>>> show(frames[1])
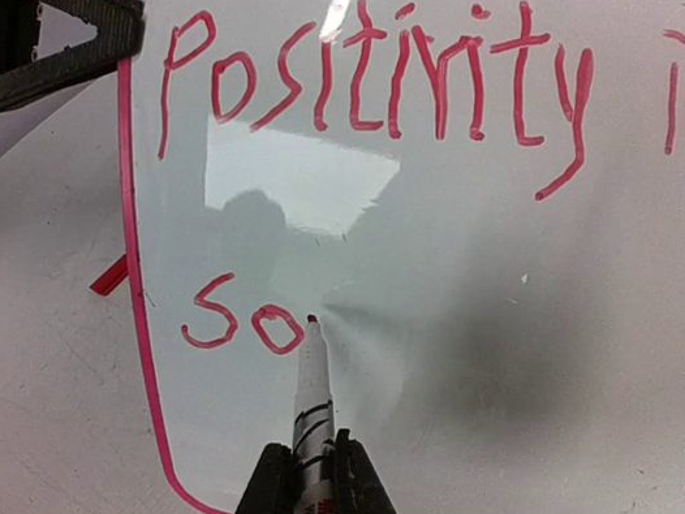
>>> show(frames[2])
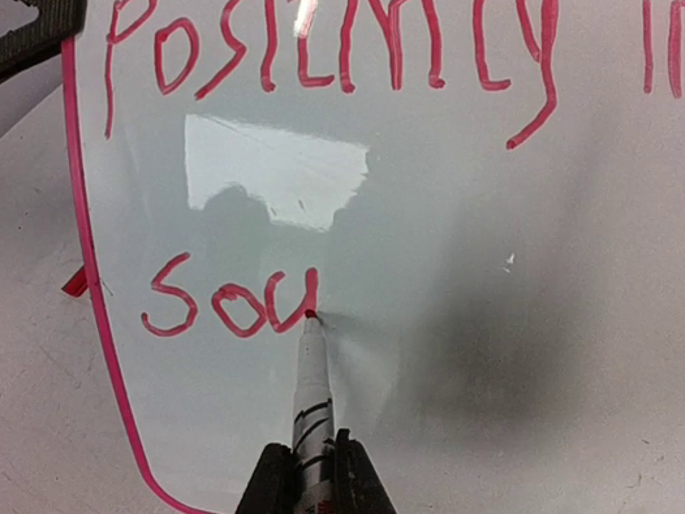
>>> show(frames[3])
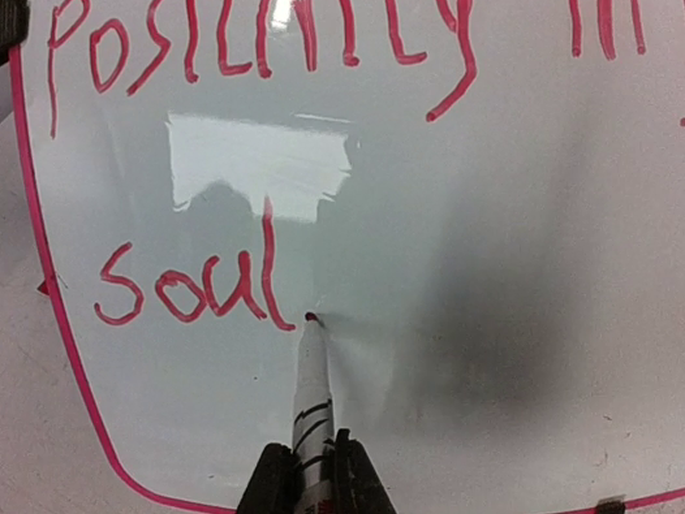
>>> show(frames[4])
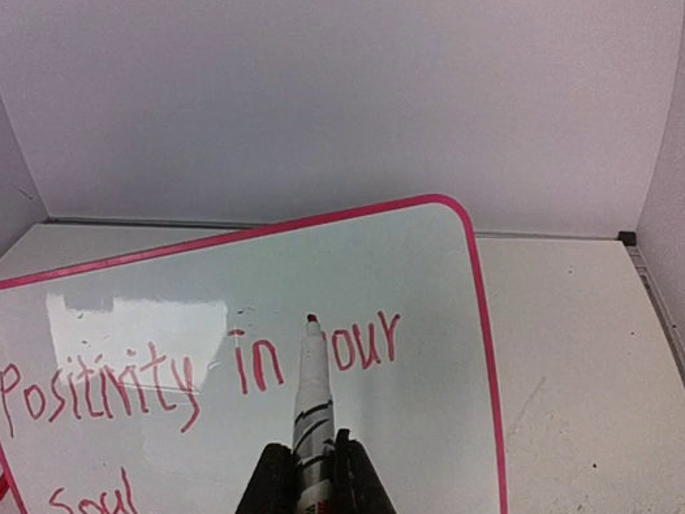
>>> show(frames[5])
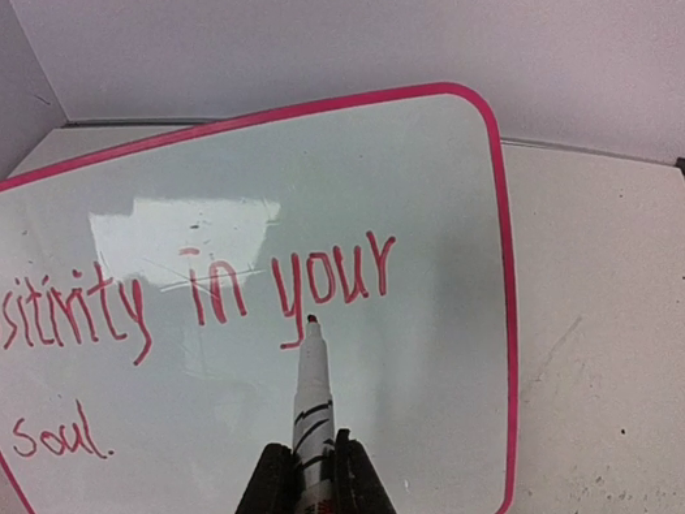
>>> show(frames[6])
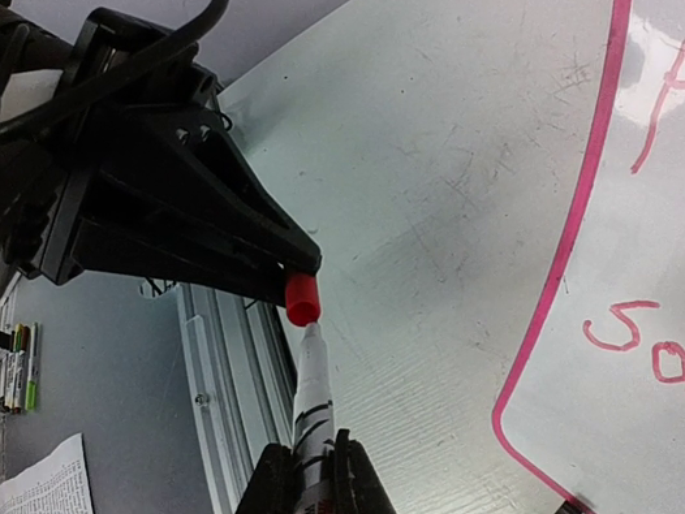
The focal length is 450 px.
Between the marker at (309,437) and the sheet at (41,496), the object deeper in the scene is the sheet.
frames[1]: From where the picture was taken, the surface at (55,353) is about 292 millimetres away.
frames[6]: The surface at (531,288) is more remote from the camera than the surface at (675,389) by 155 millimetres.
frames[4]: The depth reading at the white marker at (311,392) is 108 millimetres.
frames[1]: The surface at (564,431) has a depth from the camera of 145 millimetres.
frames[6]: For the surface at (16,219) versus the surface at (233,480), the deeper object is the surface at (233,480).
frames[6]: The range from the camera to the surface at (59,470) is 415 millimetres.
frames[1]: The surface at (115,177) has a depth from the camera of 414 millimetres.
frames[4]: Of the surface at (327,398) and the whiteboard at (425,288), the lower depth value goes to the surface at (327,398).
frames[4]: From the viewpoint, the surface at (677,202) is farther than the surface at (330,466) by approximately 410 millimetres.
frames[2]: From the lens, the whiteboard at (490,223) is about 122 millimetres away.
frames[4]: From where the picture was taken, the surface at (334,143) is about 644 millimetres away.
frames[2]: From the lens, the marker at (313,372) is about 115 millimetres away.
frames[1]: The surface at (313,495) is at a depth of 78 millimetres.
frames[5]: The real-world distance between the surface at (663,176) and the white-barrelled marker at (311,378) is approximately 579 millimetres.
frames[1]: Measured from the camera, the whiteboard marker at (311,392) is 109 millimetres away.
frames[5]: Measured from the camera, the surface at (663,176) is 479 millimetres away.
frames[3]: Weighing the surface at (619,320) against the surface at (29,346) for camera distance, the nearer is the surface at (619,320).
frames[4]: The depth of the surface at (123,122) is 680 millimetres.
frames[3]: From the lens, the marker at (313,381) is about 112 millimetres away.
